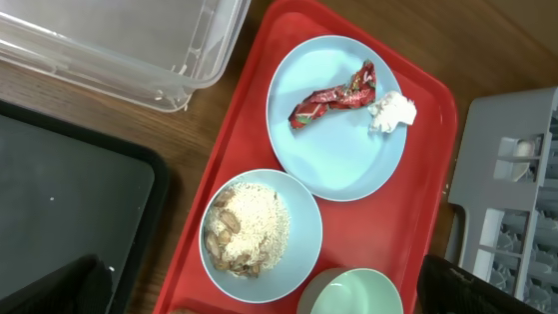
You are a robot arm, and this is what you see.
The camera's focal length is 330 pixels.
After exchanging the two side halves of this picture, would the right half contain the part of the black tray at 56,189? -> yes
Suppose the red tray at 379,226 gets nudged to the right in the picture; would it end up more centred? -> no
